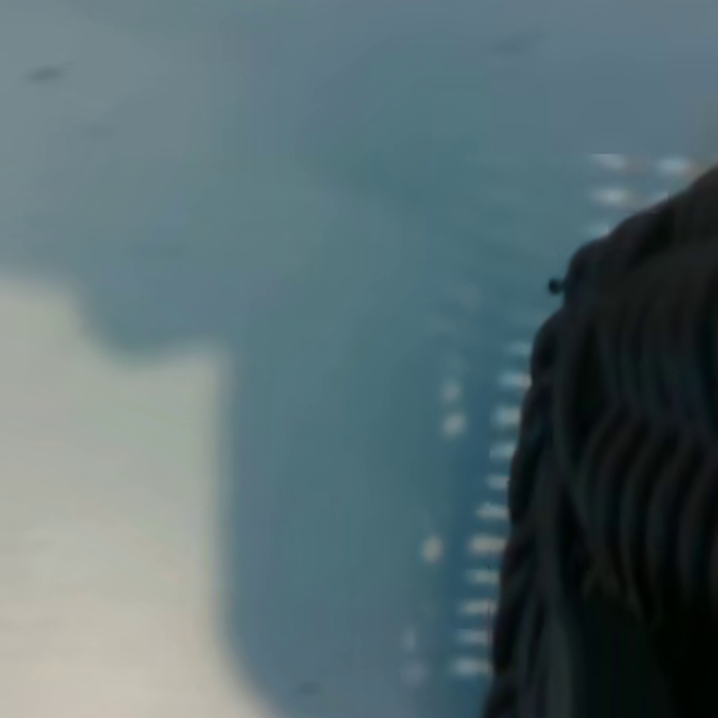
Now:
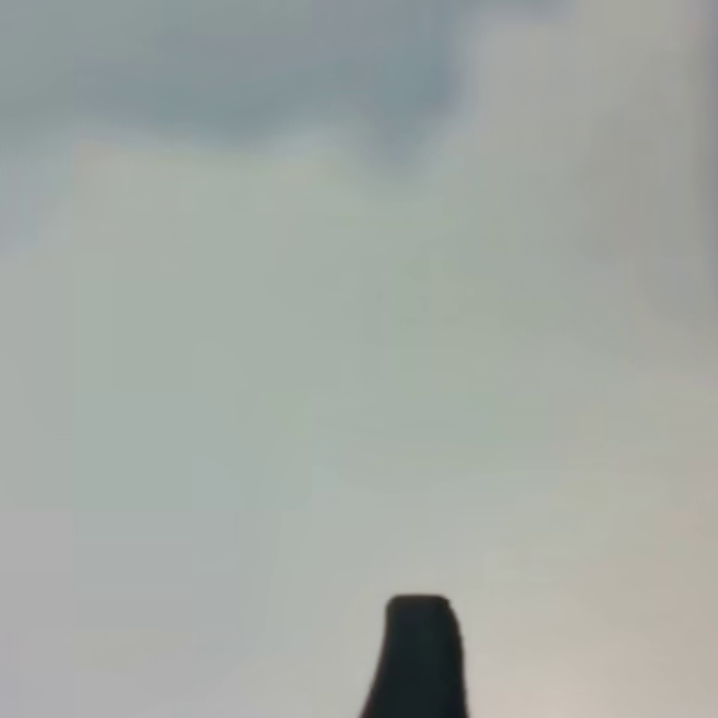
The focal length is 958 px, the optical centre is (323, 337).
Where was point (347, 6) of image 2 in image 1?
out of view
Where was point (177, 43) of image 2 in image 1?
out of view
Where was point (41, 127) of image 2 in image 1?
out of view
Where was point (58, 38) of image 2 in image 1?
out of view
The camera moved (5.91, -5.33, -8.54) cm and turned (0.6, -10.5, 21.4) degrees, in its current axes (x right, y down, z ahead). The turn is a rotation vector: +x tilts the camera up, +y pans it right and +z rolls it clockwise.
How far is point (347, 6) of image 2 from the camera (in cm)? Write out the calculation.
Match in image 1: out of view, so can't triangulate
Estimated depth: about 24.5 cm
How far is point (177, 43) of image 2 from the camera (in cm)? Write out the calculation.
Match in image 1: out of view, so can't triangulate
Estimated depth: about 24.2 cm
